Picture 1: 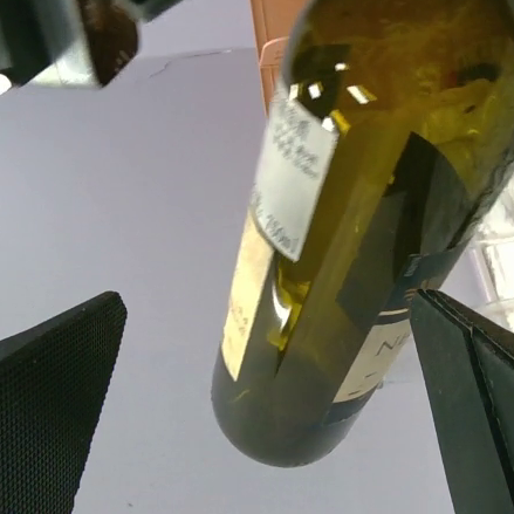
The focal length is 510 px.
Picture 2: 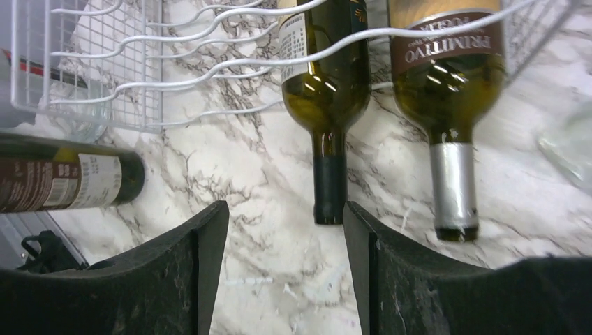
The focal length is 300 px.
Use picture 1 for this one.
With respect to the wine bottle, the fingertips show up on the left side of the frame.
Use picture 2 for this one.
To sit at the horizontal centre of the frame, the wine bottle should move right.
